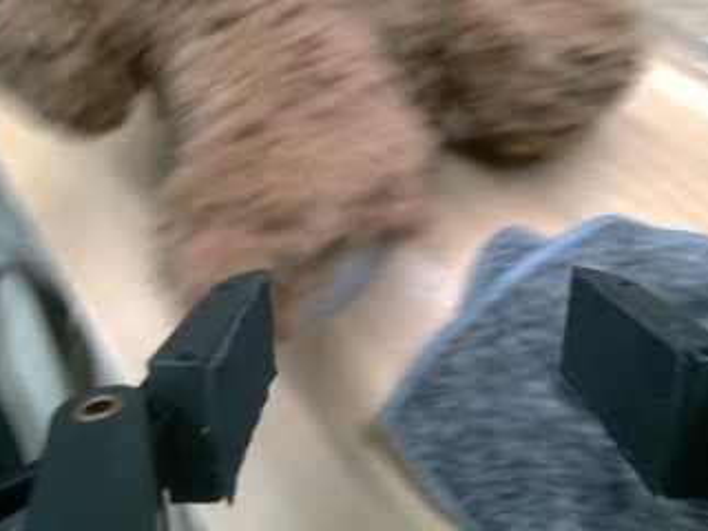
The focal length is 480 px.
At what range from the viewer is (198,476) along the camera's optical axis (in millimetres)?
71

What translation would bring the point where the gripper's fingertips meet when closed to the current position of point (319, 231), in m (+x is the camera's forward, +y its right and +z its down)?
(0.031, -0.024, -0.017)

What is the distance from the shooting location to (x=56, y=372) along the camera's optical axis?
227mm

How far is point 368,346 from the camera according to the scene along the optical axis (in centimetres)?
18.2

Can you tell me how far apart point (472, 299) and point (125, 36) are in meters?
0.168

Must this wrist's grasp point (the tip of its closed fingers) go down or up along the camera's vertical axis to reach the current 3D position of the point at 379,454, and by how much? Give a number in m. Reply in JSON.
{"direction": "down", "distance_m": 0.057}

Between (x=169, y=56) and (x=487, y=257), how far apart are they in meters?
0.145

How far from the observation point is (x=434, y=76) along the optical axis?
21.3cm

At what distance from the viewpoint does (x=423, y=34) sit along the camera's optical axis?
0.202 meters

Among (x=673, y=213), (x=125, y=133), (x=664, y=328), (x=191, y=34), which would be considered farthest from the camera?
(x=125, y=133)

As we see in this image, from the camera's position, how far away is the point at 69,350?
236 mm

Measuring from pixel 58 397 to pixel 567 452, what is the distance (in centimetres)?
21.3

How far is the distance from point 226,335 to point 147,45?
0.524 feet

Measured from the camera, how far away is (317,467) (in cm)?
16.0

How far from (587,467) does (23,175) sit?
0.265 metres

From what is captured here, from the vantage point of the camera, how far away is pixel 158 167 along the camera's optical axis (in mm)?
232

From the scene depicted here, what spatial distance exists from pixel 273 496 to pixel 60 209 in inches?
6.22

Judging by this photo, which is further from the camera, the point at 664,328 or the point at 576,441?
the point at 576,441

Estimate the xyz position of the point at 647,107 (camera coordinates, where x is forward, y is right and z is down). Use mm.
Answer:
(251, 158, -86)

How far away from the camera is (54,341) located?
23.6 centimetres

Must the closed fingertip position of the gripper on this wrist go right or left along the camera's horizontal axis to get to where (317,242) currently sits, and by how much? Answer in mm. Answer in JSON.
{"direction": "left", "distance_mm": 25}

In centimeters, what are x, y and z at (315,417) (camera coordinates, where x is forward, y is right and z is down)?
(16.8, -1.3, 5.3)

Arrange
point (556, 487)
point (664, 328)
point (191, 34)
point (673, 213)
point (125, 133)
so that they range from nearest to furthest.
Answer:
point (664, 328)
point (556, 487)
point (191, 34)
point (673, 213)
point (125, 133)

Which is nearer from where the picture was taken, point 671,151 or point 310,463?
point 310,463

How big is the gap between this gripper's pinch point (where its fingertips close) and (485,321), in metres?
0.069

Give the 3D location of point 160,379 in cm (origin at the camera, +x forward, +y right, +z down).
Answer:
(6.9, -2.7, 1.6)
